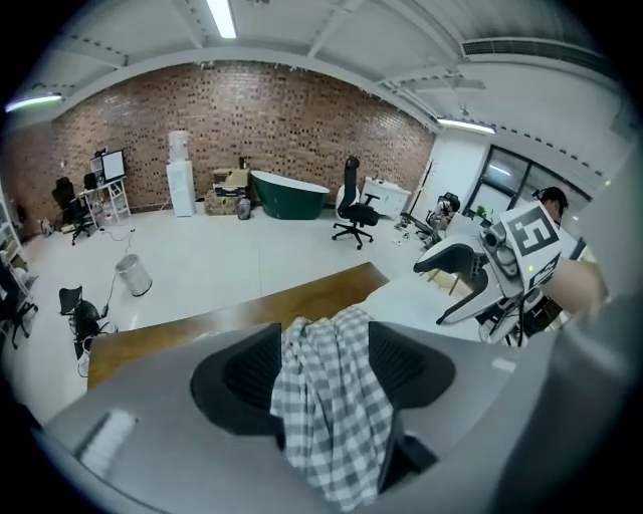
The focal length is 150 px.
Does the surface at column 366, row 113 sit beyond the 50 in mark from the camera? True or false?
True
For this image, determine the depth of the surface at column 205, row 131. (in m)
About 1.597 m
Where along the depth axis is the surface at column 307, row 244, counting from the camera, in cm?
About 195.0 cm
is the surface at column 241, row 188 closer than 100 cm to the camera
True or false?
False
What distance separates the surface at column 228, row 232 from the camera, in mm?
About 1789 mm
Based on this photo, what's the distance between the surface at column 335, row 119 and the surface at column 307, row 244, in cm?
About 230.8 cm
